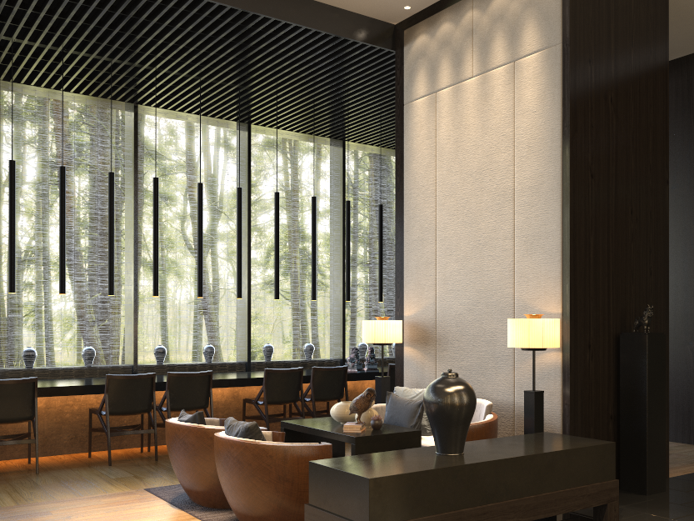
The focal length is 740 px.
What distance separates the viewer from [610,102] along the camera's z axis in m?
5.75

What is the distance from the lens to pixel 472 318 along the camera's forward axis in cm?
623

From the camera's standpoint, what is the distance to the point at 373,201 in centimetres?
2721

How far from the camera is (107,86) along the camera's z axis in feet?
28.1

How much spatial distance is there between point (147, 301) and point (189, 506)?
441cm

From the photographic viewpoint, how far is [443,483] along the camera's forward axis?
3776 mm

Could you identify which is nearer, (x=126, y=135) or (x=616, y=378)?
(x=616, y=378)

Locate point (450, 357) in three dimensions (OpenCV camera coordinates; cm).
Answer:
(91, 85, 644)

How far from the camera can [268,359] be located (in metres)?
10.0

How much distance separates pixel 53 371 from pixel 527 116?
233 inches

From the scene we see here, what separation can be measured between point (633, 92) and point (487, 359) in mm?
2425

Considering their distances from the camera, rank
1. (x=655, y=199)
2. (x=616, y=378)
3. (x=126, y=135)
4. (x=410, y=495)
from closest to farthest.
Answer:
1. (x=410, y=495)
2. (x=616, y=378)
3. (x=655, y=199)
4. (x=126, y=135)

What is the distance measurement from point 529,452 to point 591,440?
669 millimetres

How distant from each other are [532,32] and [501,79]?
1.44ft

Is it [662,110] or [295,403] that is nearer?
[662,110]

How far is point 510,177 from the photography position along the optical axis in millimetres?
5969

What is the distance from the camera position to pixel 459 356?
6340 millimetres

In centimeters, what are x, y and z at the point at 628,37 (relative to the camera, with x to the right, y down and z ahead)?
(223, -176, 593)

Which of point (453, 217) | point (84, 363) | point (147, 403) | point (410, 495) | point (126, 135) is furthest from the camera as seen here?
point (126, 135)

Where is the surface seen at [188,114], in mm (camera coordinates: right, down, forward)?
(-1987, -1821, 9565)

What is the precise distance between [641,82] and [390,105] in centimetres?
368

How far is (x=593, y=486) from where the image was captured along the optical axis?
4411 mm
